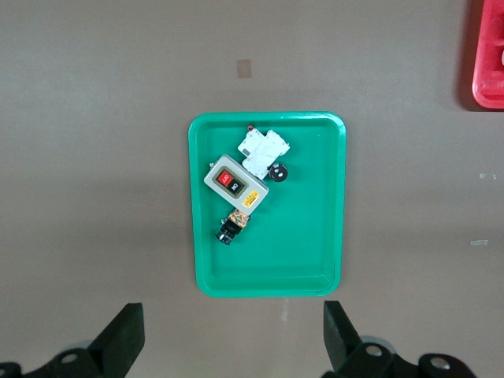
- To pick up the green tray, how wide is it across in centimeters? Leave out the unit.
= 26.1
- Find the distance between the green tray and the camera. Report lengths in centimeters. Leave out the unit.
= 57.9
